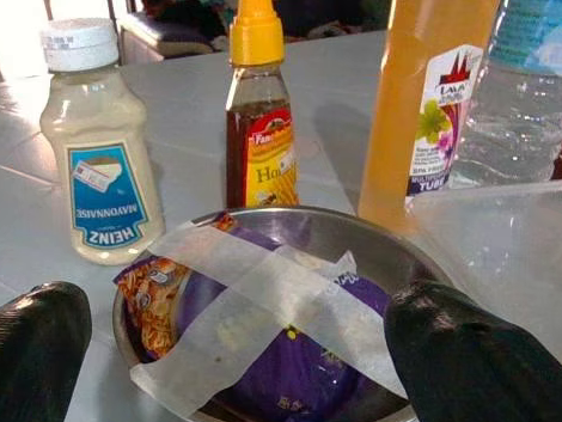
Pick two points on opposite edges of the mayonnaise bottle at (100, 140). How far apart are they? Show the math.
Real size ≈ 5.2 cm
Opposite edges: (53, 148), (142, 134)
Size in pixels = √((142 - 53)² + (148 - 134)²) = 90 px
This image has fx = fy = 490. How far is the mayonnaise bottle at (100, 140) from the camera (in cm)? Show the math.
Depth = focal length × real size / size in pixels = 490 × 5.2 / 90 = 28.3 cm
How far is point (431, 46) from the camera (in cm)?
25.9
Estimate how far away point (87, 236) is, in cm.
30.9
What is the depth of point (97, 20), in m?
0.25
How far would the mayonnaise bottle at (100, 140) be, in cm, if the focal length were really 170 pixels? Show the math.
Depth = focal length × real size / size in pixels = 170 × 5.2 / 90 = 9.8 cm
